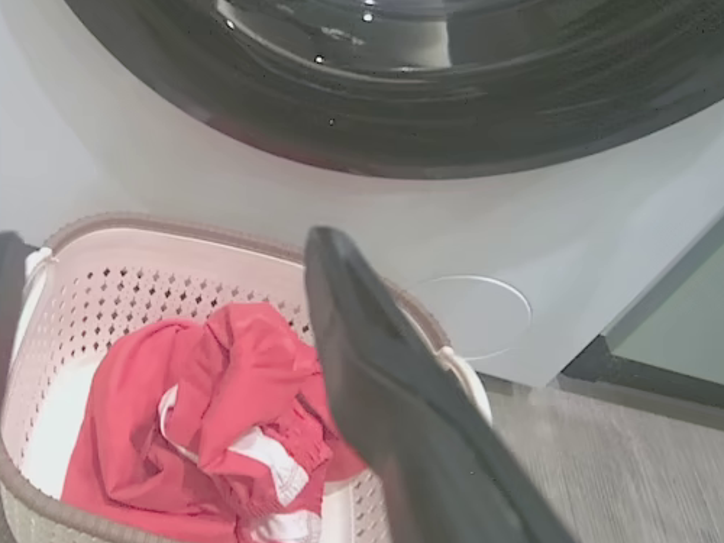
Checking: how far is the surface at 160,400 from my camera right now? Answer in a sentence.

That's 0.508 m.

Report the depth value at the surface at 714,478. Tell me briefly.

0.794 m from the camera.

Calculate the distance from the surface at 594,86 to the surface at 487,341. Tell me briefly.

0.291 m or so.

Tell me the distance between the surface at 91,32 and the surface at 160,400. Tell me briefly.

Best guess: 0.266 m.

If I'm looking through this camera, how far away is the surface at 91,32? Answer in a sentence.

It's 0.420 m away.

